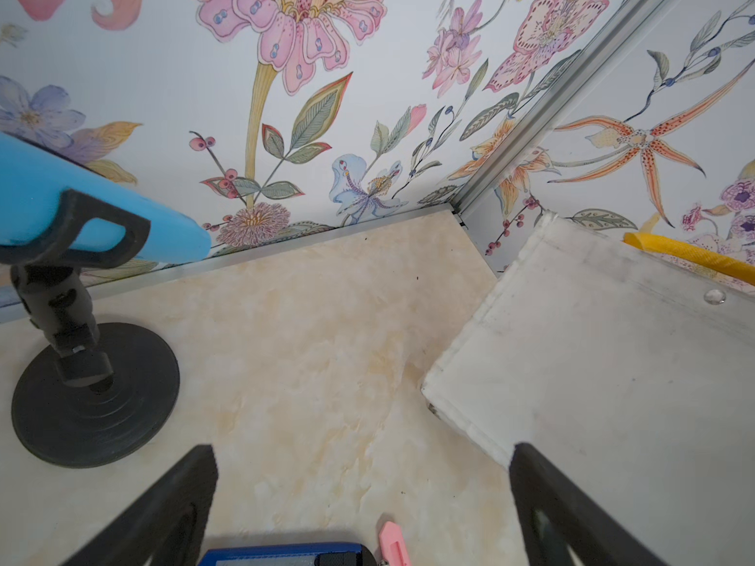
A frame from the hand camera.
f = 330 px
Question for the scene: gripper goes 5.6 in ahead in its facing direction — is the black stand at (92, 374) still beyond it?
[a] Yes
[b] No
b
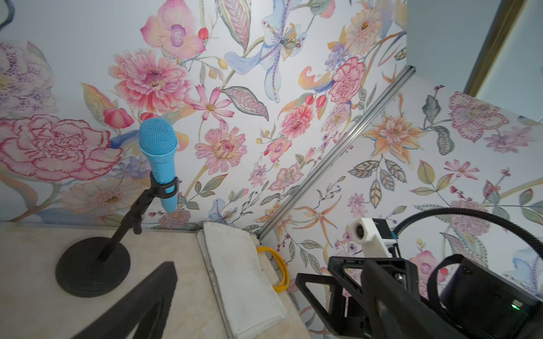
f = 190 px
Question for the scene: gripper goes 10 in ahead in its facing direction — is the black stand at (93, 266) still beyond it?
[a] No
[b] Yes
a
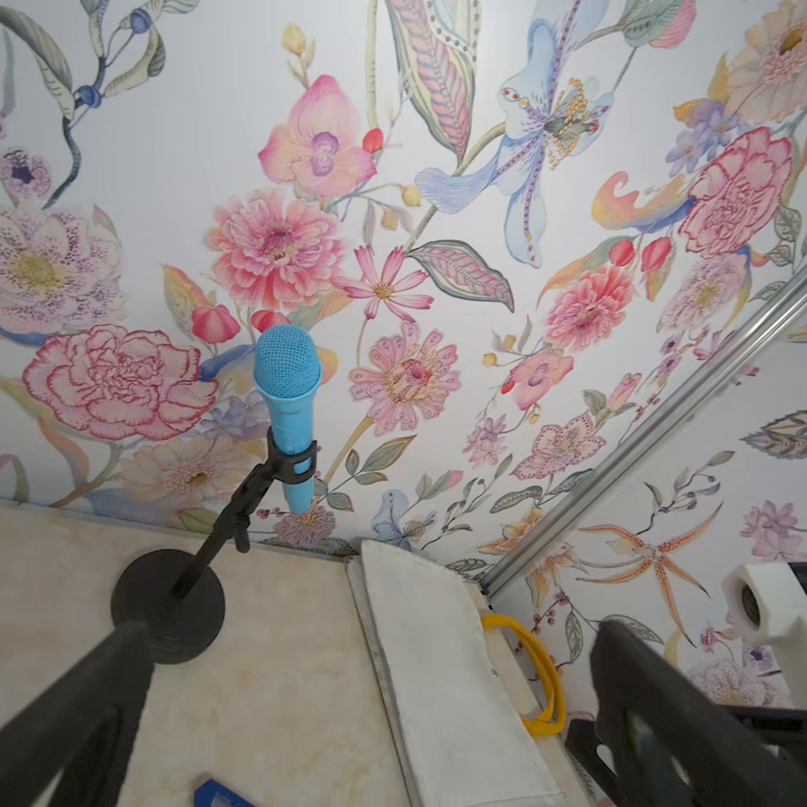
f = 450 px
Question for the scene: gripper goes 30 in ahead in its facing direction — is the black stand at (166, 590) still beyond it?
[a] No
[b] Yes
a
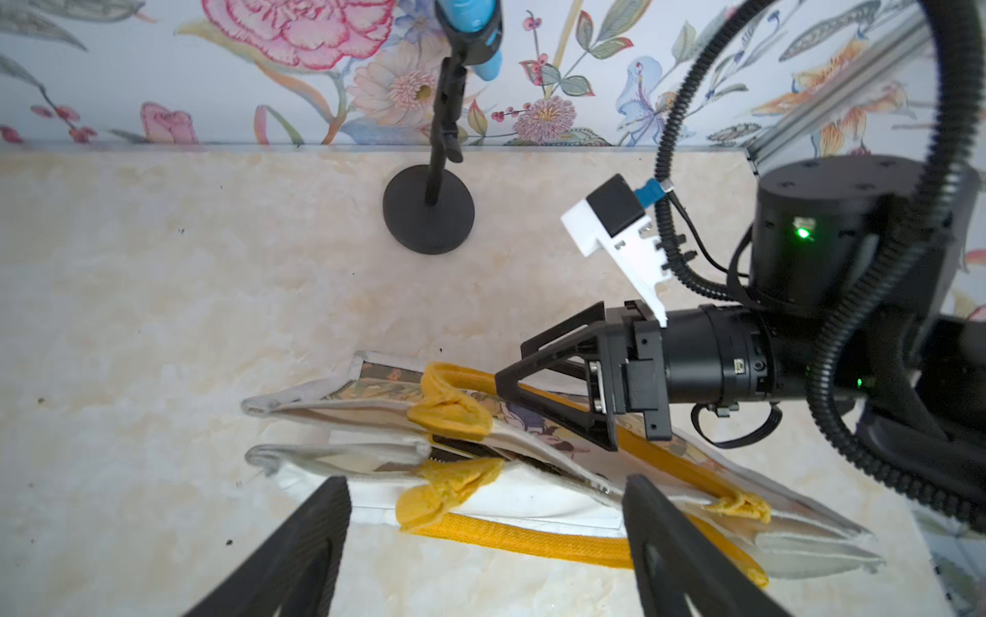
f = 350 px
Question for the scene: gripper goes 6 in ahead in its facing direction — is the round black stand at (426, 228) still beyond it?
[a] No
[b] Yes
b
